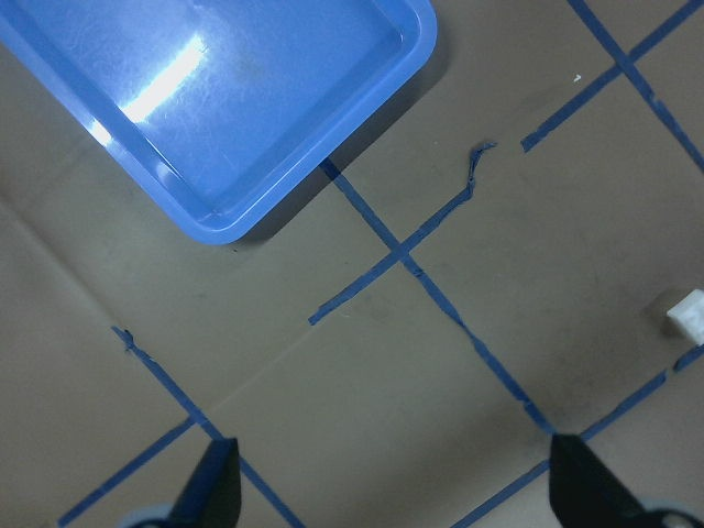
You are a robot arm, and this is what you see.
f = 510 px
(1) So is point (x=406, y=411) further from the camera than 200 millimeters, would you say? (Y/N)
Solution: Y
(2) Is point (x=20, y=160) nearer than 180 millimeters to the camera or not? (Y/N)
Solution: N
(3) What is the distance between the camera and point (x=430, y=438) in mm?
Solution: 464
(4) Measure point (x=15, y=249) to point (x=430, y=438), straight line. Give it in mm.
Solution: 410
(5) What distance is there between point (x=20, y=160) and point (x=109, y=413) in mm?
Solution: 240
(6) Give the 3D distance separating point (x=406, y=411) and point (x=287, y=433). Give it in mm.
Solution: 111
(7) the depth at point (x=567, y=318) in mm?
Solution: 444
